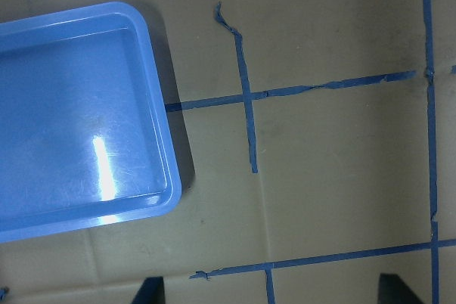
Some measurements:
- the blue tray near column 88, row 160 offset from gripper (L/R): Left by 221 millimetres
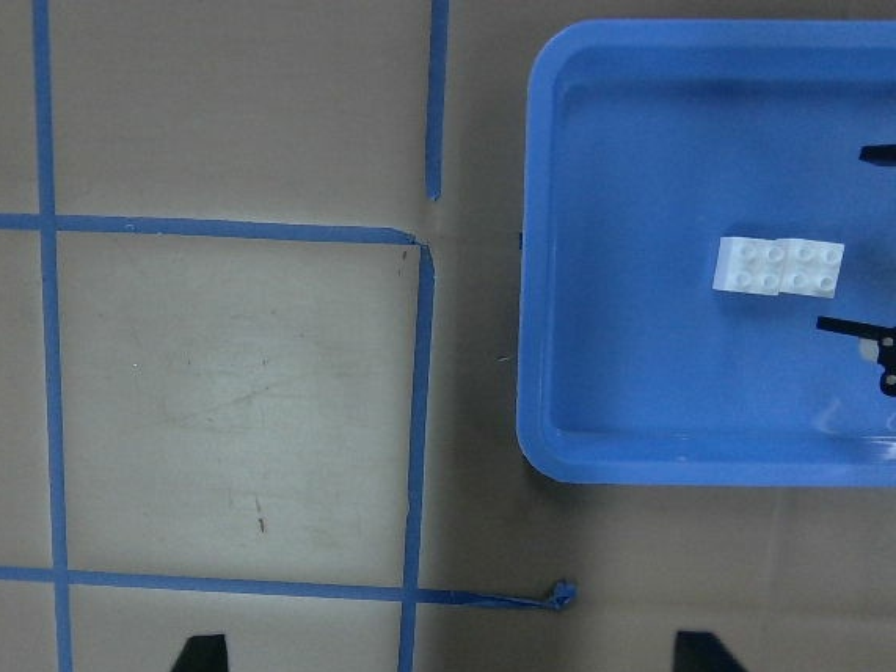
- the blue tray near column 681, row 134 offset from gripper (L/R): Right by 156 millimetres
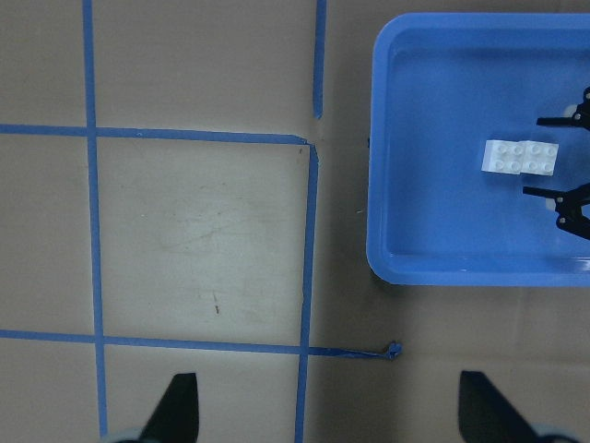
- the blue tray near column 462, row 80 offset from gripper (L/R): Right by 154 millimetres
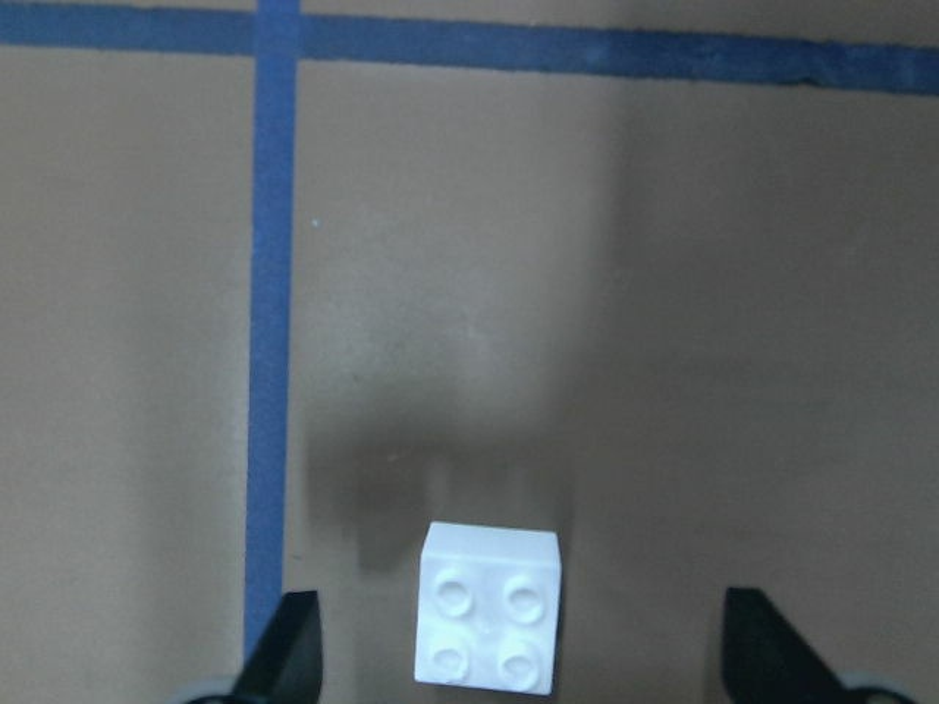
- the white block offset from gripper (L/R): Left by 8 millimetres
